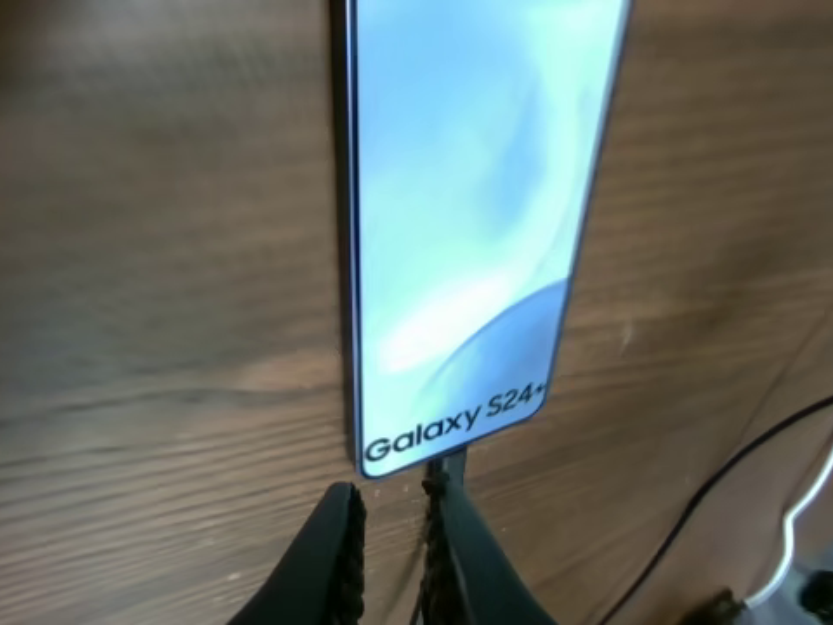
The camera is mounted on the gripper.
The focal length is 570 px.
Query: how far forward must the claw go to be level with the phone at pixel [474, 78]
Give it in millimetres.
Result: Roughly 66 millimetres ahead of the tips.
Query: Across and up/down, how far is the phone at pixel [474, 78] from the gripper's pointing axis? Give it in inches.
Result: You'd move 0.8 inches to the right and 2.5 inches up.
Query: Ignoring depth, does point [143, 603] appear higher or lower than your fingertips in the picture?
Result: In the picture, point [143, 603] appears lower than the fingertips.
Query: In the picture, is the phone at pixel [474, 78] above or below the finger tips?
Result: In the picture, the phone at pixel [474, 78] is above the finger tips.
